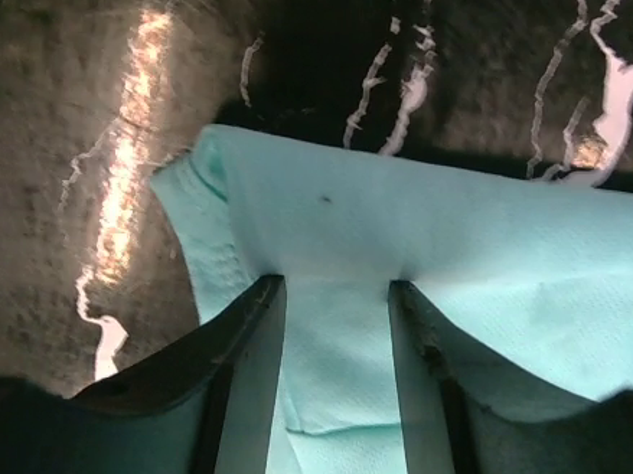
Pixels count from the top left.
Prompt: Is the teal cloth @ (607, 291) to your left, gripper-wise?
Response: no

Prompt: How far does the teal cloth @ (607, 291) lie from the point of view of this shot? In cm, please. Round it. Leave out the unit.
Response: 15

